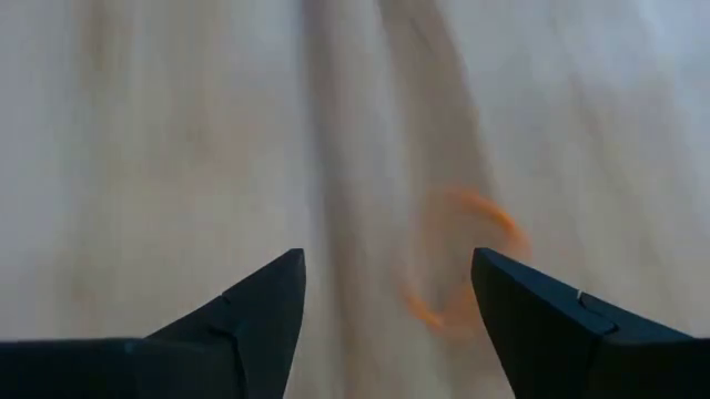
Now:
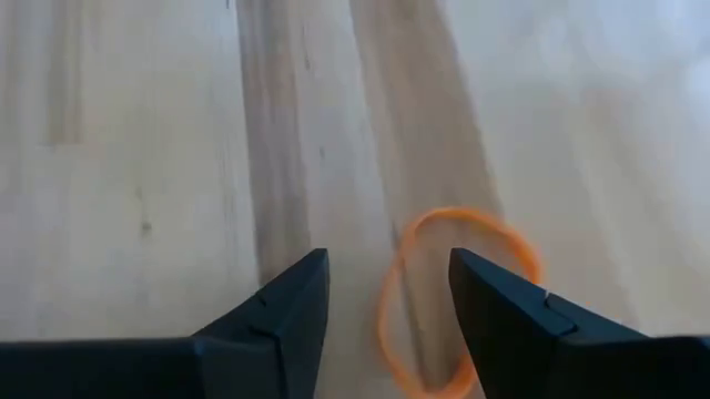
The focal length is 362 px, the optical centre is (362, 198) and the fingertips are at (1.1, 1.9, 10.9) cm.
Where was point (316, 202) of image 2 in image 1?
[355, 188]
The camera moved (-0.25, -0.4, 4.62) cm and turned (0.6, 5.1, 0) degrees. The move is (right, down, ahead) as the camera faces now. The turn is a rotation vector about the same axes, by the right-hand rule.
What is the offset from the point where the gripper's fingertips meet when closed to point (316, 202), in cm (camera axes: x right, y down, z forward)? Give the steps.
In image 1: (355, 188)
Lens distortion: small
Without the rotation = (355, 188) rotated by (-0.6, -5.1, 0) degrees = (323, 192)
Parallax in y = 192 - 202 = -10 px
Pixels from centre = 192 - 198 = -6 px
Depth = (focal length · move down - pixels from centre · move ahead) / parallax = (362 · (-0.4) - (-6) · 4.62) / (-10) = (-144.8 - (-27.72)) / (-10) = -117.08 / (-10) = 11.7 cm
Right of the camera = (x - centre x) · depth / focal length = (316 - 362) · 11.7 / 362 = -1.5 cm
Down from the camera = (y - centre y) · depth / focal length = (202 - 198) · 11.7 / 362 = 0.1 cm
From the fingertips = (right, down, depth) - fingertips = (-1.5, 0.1, 11.7) - (1.1, 1.9, 10.9) = (-2.6, -1.8, 0.8) cm
Would the fingertips close on that exact spot? maybe
